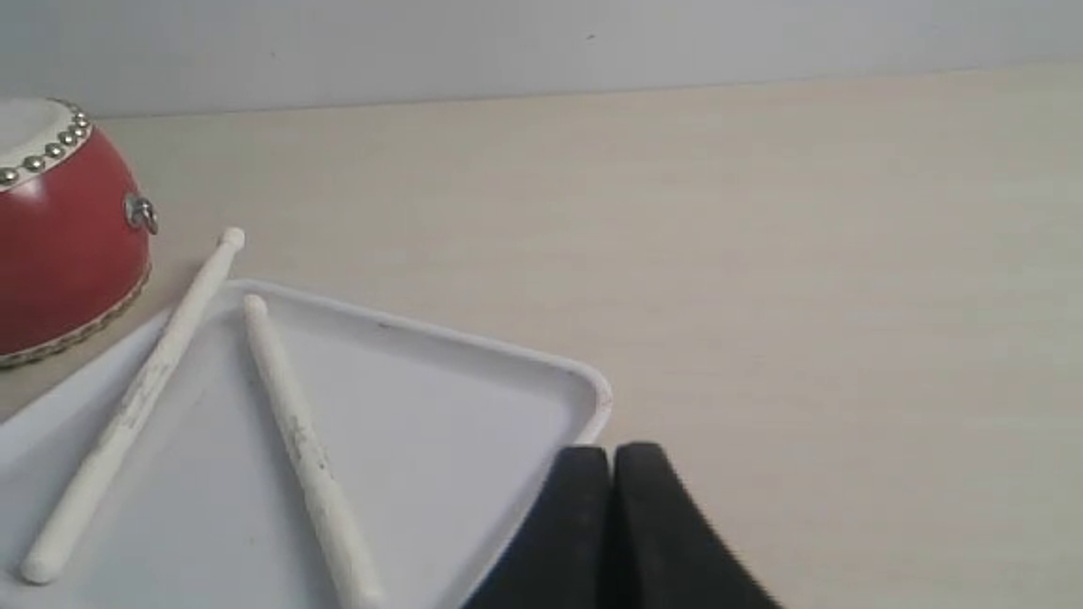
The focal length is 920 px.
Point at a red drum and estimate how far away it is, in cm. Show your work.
Pixel: (78, 222)
Opposite edges: (78, 109), (78, 341)
Size in pixels = 341 - 109 = 232 px
Real size ≈ 12.0 cm
Depth = focal length · real size / size in pixels = 920 · 12.0 / 232 = 47.6 cm
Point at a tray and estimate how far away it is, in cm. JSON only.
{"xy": [194, 594], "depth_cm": 34.2}
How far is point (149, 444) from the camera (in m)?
0.415
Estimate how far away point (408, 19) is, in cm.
68.9
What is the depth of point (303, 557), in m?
0.351
